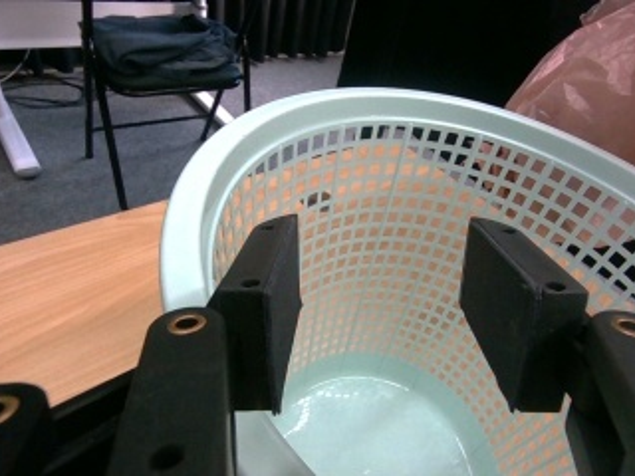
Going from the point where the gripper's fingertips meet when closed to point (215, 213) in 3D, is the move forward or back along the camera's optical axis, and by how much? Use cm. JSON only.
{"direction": "forward", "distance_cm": 3.6}

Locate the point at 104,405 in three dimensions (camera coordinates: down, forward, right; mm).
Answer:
(25, 65, -31)

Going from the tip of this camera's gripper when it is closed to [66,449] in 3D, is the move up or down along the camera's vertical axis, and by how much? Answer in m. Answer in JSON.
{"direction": "down", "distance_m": 0.021}

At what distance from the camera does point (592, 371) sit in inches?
2.59

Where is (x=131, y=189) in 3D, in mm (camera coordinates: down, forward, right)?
(-162, 1469, -614)

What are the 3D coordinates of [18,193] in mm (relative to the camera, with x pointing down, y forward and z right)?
(-138, 1378, -918)

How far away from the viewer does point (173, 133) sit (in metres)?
1.759

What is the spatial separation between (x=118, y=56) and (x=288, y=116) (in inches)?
42.93

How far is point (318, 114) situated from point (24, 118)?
1.866 meters

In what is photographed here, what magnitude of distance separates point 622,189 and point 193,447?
0.762 feet

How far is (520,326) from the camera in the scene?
0.254 feet

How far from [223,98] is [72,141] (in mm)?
663

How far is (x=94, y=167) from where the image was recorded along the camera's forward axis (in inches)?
59.99

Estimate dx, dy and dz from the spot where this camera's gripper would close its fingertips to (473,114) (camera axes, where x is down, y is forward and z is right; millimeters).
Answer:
(-73, 108, 65)

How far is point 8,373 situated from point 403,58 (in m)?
1.405

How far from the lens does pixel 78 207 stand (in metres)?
1.370

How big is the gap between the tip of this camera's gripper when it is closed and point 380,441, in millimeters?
206

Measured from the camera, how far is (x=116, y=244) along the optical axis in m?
0.471

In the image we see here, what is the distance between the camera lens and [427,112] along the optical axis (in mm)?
221

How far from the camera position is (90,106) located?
52.77 inches

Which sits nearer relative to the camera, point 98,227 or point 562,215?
point 562,215

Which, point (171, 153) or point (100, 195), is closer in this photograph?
point (100, 195)

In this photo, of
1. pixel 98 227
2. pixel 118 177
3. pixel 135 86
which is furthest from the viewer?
pixel 118 177

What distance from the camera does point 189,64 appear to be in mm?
1192

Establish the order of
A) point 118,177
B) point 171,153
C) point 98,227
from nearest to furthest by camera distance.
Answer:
point 98,227 < point 118,177 < point 171,153

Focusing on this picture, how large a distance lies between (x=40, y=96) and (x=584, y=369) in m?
2.152

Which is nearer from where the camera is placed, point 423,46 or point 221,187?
point 221,187
